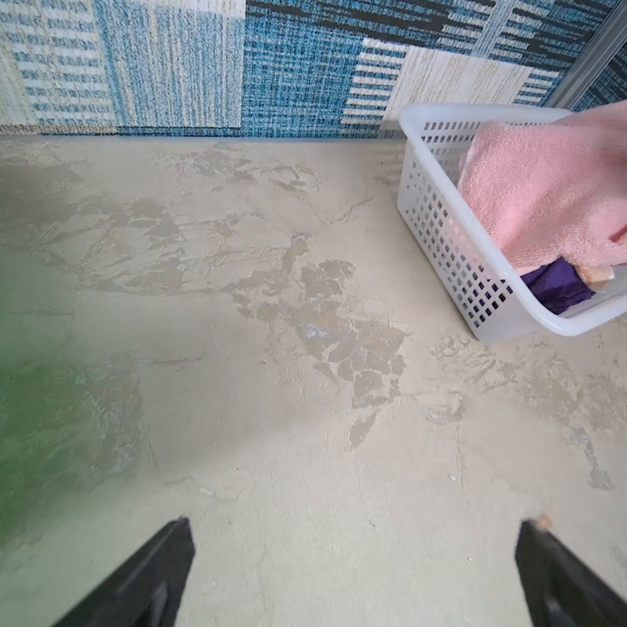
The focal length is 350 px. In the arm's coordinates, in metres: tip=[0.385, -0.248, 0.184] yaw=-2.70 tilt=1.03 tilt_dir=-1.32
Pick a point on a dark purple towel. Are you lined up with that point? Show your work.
Dark purple towel: at (554, 281)
Going straight down, the gripper lands at: (273, 518)
Error right in the picture: about 0.255 m
Error up in the picture: about 0.195 m
Picture right, in the arm's axes = (cos(yaw), sin(yaw)) = (cos(-2.70), sin(-2.70)) = (-0.904, -0.427)
Picture up, in the arm's axes = (-sin(yaw), cos(yaw)) = (0.427, -0.904)
Move = error right * picture right + error up * picture up = 0.255 * (-0.904, -0.427) + 0.195 * (0.427, -0.904) = (-0.147, -0.285) m
Goal = tip + move = (0.385, -0.248) + (-0.147, -0.285) = (0.238, -0.533) m
Length of the move = sqrt((-0.147)^2 + (-0.285)^2) = 0.321 m
Lined up (within 0.02 m)? 0.321 >= 0.02, so no
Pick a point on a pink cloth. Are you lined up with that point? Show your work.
Pink cloth: at (564, 194)
Going straight down, the gripper lands at: (273, 518)
Error right in the picture: about 0.226 m
Error up in the picture: about 0.243 m
Picture right, in the arm's axes = (cos(yaw), sin(yaw)) = (cos(-2.70), sin(-2.70)) = (-0.904, -0.427)
Picture up, in the arm's axes = (-sin(yaw), cos(yaw)) = (0.427, -0.904)
Move = error right * picture right + error up * picture up = 0.226 * (-0.904, -0.427) + 0.243 * (0.427, -0.904) = (-0.101, -0.316) m
Goal = tip + move = (0.385, -0.248) + (-0.101, -0.316) = (0.284, -0.564) m
Length of the move = sqrt((-0.101)^2 + (-0.316)^2) = 0.332 m
Lined up (within 0.02 m)? 0.332 >= 0.02, so no
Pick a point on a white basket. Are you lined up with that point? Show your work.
White basket: at (498, 303)
Going straight down, the gripper lands at: (273, 518)
Error right in the picture: about 0.175 m
Error up in the picture: about 0.156 m
Picture right, in the arm's axes = (cos(yaw), sin(yaw)) = (cos(-2.70), sin(-2.70)) = (-0.904, -0.427)
Picture up, in the arm's axes = (-sin(yaw), cos(yaw)) = (0.427, -0.904)
Move = error right * picture right + error up * picture up = 0.175 * (-0.904, -0.427) + 0.156 * (0.427, -0.904) = (-0.092, -0.216) m
Goal = tip + move = (0.385, -0.248) + (-0.092, -0.216) = (0.293, -0.464) m
Length of the move = sqrt((-0.092)^2 + (-0.216)^2) = 0.235 m
Lined up (within 0.02 m)? 0.235 >= 0.02, so no
